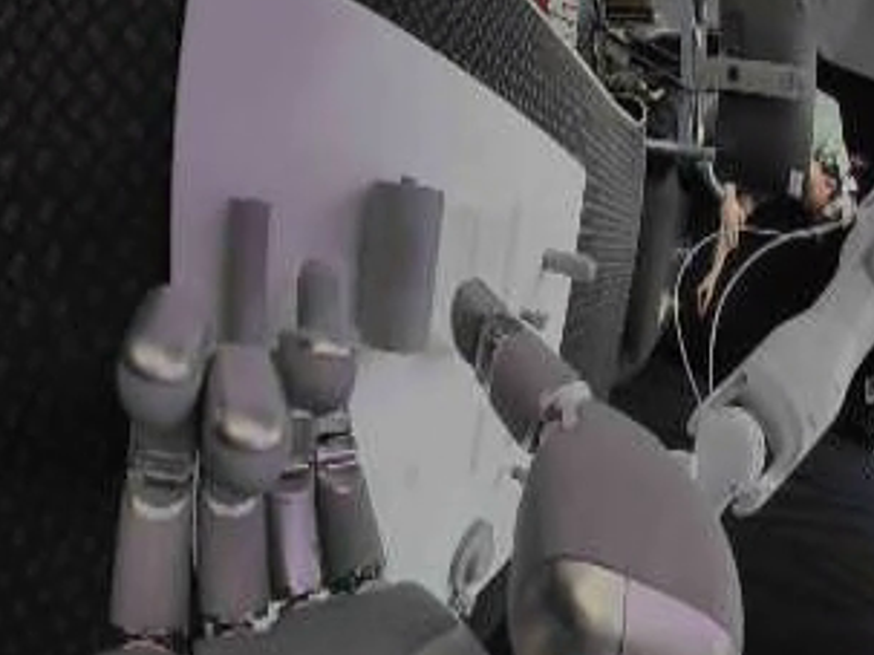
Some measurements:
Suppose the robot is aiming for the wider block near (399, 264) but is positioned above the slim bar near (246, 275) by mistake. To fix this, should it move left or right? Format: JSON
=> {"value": "right"}
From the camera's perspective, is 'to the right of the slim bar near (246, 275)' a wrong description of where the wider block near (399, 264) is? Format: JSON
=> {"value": "no"}
